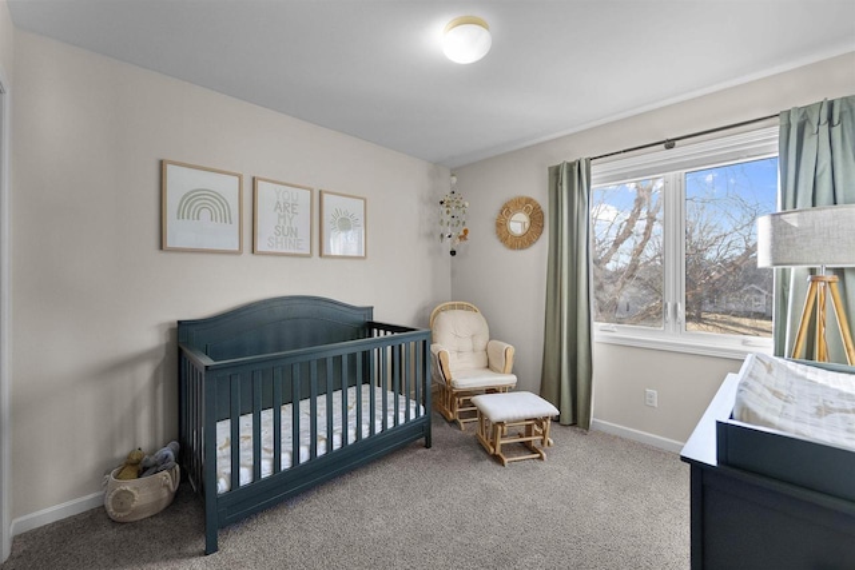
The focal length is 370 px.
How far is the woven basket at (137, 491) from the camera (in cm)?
181.7
